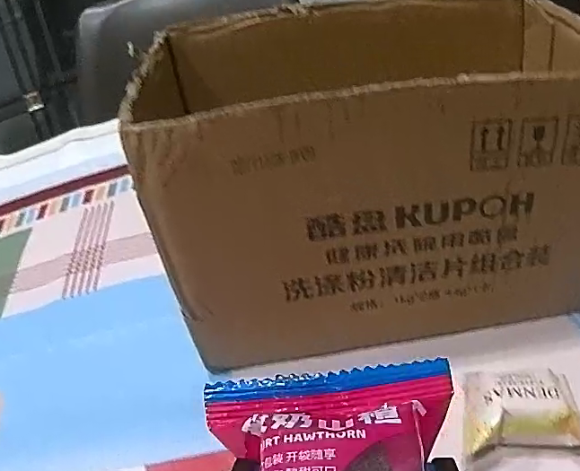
Prompt: distance camera the surface at [410, 328]
Give it in centimetres.
Response: 28

Prompt: Find out if the surface at [485, 266] is farther than 20 cm from the camera
Response: yes

Prompt: how far away is the surface at [222, 80] from the surface at [241, 24]
Give it in centimetres.
Response: 4

Prompt: Please report the distance between the lens and the surface at [241, 24]. Give it in centimetres.
Response: 32

Prompt: Which of the surface at [512, 338] or the surface at [222, 80] is the shorter distance from the camera?
Response: surface at [512, 338]

Prompt: Report the depth difference of the surface at [435, 309] with respect to the surface at [141, 201]. Give it in centimetres.
Response: 5

